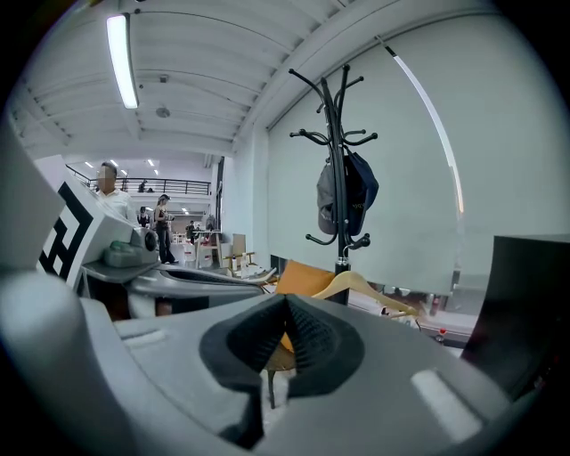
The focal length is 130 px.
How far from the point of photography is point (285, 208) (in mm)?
1422

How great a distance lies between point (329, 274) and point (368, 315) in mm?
734

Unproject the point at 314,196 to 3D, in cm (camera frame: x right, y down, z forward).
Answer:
(23.5, -25.1, 108.1)

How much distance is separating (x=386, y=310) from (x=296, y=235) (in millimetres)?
928

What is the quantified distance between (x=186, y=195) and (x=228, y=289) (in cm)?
755.1

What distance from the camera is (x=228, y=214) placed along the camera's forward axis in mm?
2772

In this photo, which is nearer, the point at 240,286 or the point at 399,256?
the point at 240,286

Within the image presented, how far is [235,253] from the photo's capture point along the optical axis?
7.380 feet

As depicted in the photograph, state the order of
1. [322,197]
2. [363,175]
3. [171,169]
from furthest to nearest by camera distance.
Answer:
[171,169], [322,197], [363,175]

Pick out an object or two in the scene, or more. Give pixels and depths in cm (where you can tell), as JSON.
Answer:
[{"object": "hanger", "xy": [361, 287]}, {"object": "stand", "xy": [337, 134], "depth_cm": 38.1}]

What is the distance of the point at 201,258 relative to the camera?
2.41m

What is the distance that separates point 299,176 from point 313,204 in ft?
1.09

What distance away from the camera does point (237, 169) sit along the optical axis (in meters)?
2.31

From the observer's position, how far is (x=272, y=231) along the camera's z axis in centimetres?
164.6

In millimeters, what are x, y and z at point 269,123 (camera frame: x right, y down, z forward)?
(-251, -1540, 1709)

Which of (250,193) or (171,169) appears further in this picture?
(171,169)

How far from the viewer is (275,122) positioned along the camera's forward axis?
160.8 cm

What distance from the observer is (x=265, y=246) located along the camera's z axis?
1.72m
